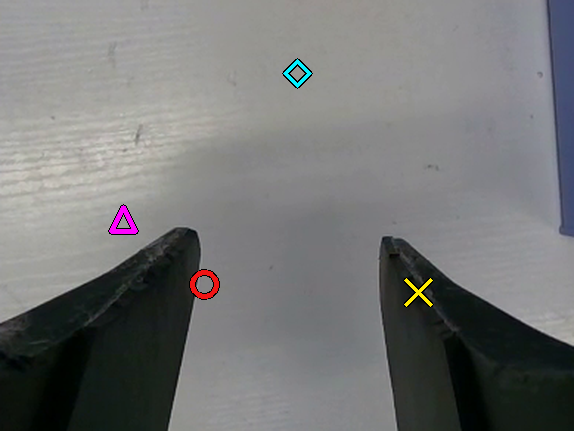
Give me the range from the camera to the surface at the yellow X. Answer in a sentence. Its depth is about 4.0 in.
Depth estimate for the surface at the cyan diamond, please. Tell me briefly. Around 10.8 in.
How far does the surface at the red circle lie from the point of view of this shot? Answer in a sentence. It's roughly 10.9 in from the lens.
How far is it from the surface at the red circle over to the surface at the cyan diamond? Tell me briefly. roughly 4.3 in
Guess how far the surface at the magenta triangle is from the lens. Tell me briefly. 10.5 in.
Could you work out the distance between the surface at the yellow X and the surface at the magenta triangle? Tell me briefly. approx 7.6 in
